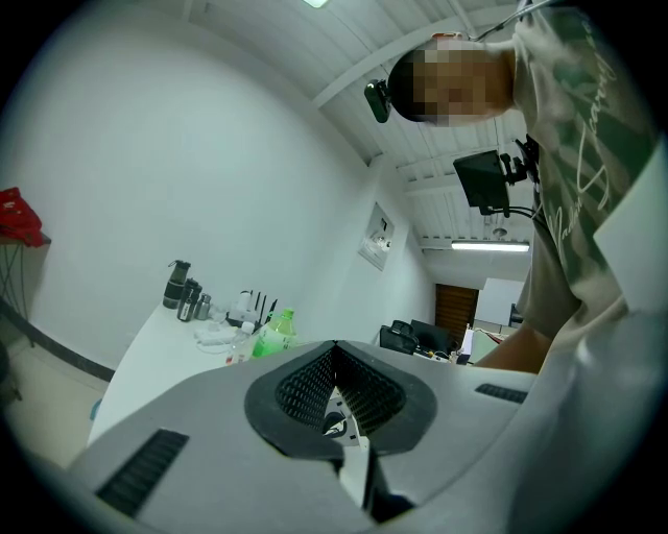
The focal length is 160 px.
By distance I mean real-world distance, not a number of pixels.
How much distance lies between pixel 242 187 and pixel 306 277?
2.715 feet

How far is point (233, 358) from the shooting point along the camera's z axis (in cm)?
33.2

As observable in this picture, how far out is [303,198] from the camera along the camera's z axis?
1220 millimetres

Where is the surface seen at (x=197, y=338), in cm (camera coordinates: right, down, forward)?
(-55.5, 29.8, 49.4)

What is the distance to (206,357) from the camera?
431mm

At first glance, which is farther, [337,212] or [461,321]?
[461,321]

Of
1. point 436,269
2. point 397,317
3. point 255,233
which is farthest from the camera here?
point 436,269

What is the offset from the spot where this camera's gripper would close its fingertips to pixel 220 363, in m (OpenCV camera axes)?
(-0.412, 0.297, 0.331)

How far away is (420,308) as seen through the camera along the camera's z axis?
341.7 centimetres

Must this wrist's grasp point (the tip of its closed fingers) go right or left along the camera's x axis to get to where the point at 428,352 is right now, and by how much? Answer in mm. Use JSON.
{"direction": "right", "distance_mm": 1273}

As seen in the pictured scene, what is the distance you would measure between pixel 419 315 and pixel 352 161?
11.491ft

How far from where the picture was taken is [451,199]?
196.0 cm

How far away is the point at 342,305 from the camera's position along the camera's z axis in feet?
4.266

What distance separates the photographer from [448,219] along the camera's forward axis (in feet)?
7.734

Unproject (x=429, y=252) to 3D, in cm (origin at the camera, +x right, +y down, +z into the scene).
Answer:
(233.8, -31.5, 351.3)

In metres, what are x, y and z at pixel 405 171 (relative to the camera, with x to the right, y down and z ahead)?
(0.993, -1.308, 1.890)

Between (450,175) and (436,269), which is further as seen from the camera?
(436,269)

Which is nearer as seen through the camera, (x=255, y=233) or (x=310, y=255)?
(x=255, y=233)

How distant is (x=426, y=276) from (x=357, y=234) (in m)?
3.088

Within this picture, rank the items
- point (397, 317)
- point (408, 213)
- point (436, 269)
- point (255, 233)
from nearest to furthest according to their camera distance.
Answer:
point (255, 233)
point (408, 213)
point (397, 317)
point (436, 269)

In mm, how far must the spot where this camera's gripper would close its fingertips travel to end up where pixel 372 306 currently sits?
1564

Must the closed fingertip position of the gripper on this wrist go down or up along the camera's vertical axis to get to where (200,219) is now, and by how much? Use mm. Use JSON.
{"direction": "up", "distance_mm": 333}

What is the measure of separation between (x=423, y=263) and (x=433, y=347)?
2.045 metres

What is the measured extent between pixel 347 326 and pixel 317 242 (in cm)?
79.2

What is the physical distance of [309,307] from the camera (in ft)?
4.347

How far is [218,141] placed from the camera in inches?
29.26

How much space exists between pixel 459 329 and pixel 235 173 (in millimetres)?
5566
